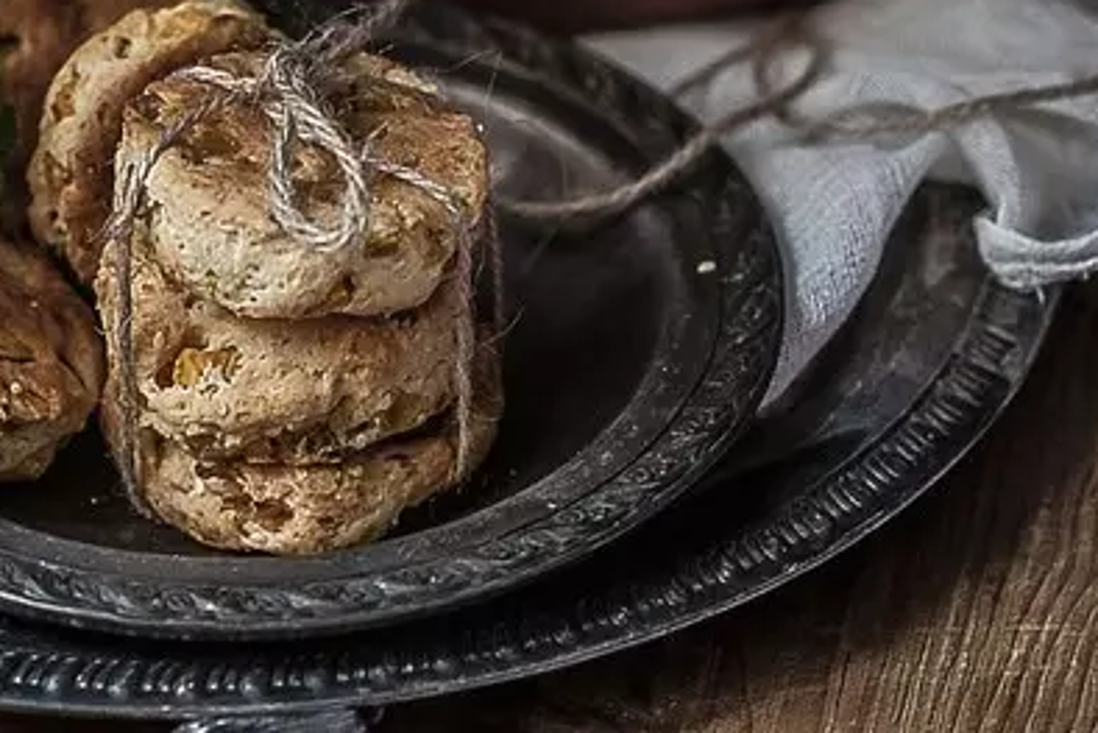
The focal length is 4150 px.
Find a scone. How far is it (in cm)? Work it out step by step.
Location: (313, 489)
Edge pixels: (151, 508), (486, 452)
Span in the image = √((486 − 151)² + (508 − 452)²) = 340 px
Physical span ≈ 6.4 cm
Depth = focal length × physical span ÷ span in the image = 4150 × 6.4 ÷ 340 = 78.1 cm
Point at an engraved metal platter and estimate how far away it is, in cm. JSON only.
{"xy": [547, 480], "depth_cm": 79.3}
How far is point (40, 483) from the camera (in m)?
0.811
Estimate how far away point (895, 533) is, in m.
0.829
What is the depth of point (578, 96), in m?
0.902
